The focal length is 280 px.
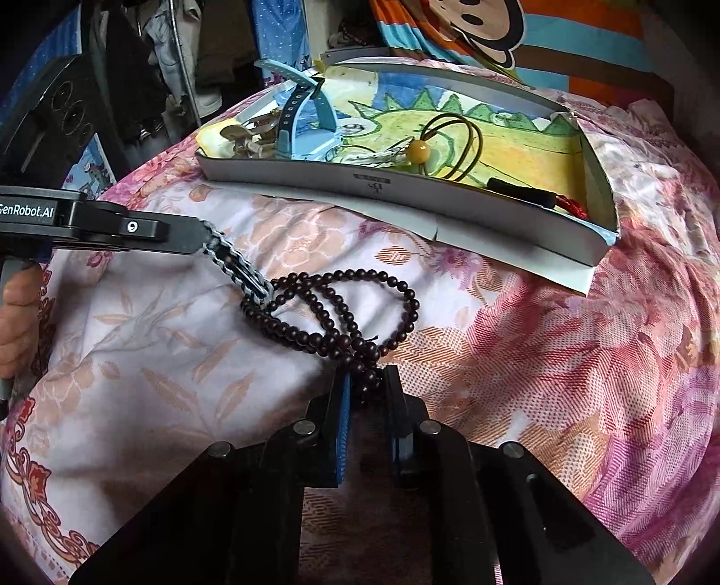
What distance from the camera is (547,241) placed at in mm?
140

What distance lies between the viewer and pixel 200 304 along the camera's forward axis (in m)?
0.147

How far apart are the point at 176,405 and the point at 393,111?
0.316m

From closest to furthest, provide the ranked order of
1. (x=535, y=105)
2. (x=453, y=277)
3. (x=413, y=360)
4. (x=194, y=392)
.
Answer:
(x=194, y=392) < (x=413, y=360) < (x=453, y=277) < (x=535, y=105)

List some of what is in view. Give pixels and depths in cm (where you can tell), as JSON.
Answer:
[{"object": "light blue watch", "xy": [297, 121]}, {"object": "floral bedspread", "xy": [540, 360], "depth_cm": 9.7}, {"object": "yellow bead", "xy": [421, 148], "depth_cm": 17.3}, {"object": "grey-walled tray", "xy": [405, 189], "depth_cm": 15.9}]

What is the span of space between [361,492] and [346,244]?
0.443 ft

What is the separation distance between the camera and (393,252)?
16.0cm

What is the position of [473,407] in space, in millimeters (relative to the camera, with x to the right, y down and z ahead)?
(46, 46, 98)

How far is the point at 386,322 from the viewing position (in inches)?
5.55

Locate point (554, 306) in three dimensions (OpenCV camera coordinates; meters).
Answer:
(0.105, 0.006, 0.122)

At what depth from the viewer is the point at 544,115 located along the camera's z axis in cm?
22.4

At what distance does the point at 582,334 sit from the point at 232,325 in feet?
0.578

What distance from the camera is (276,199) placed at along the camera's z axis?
0.631ft

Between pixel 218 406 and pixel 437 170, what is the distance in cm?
20.5

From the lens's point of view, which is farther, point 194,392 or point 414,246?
point 414,246

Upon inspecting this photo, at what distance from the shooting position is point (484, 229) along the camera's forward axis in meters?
0.160

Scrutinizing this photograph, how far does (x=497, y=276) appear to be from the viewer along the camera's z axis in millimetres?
152

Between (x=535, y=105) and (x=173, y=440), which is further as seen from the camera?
(x=535, y=105)
